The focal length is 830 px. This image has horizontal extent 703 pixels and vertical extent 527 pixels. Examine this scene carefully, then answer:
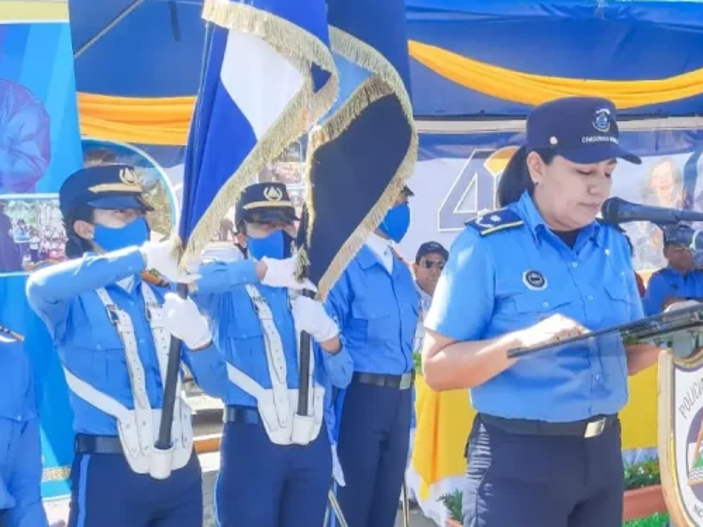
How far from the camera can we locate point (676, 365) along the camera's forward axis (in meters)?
1.70

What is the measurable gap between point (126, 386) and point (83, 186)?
0.58 metres

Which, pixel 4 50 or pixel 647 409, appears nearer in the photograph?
pixel 4 50

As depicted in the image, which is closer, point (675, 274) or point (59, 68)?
point (59, 68)

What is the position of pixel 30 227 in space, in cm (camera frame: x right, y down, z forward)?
(-108, -12, 293)

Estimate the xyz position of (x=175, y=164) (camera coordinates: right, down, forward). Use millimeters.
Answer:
(-1178, -668, 5783)

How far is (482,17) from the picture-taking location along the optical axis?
3663 millimetres

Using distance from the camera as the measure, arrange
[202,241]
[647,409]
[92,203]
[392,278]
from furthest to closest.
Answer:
1. [647,409]
2. [392,278]
3. [92,203]
4. [202,241]

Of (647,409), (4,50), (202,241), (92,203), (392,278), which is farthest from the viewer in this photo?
(647,409)

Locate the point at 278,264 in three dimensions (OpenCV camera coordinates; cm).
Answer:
(-23, 0, 273)

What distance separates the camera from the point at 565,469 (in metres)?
1.89

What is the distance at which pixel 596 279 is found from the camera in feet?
6.58

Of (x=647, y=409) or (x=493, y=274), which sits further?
(x=647, y=409)

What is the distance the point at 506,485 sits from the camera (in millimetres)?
1907

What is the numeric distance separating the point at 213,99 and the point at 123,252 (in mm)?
637

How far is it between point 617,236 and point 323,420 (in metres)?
1.24

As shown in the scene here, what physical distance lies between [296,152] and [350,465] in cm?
268

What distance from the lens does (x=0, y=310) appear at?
9.51 feet

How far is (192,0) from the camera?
3.20 metres

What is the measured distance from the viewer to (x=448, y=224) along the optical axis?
664 cm

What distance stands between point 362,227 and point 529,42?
4019mm

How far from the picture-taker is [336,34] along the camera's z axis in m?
1.94

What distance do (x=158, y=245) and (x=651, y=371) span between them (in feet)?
10.2
